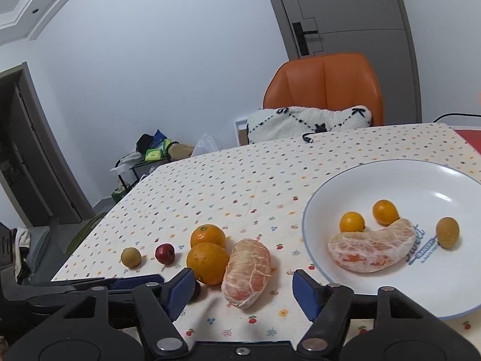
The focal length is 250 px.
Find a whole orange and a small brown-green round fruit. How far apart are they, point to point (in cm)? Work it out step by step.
Whole orange: pixel (207, 260), depth ~ 22.0 cm
Small brown-green round fruit: pixel (132, 257), depth ~ 28.9 cm
Gap across the image ~ 11.0 cm
Depth gap = 28.9 - 22.0 = 6.9 cm
Total distance = sqrt(gap across the image**2 + depth gap**2) = sqrt(11.0**2 + 6.9**2) = 13.0 cm
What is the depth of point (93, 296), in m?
0.076
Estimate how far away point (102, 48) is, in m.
1.520
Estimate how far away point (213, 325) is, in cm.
19.7
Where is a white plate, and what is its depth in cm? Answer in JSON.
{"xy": [431, 200], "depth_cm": 21.3}
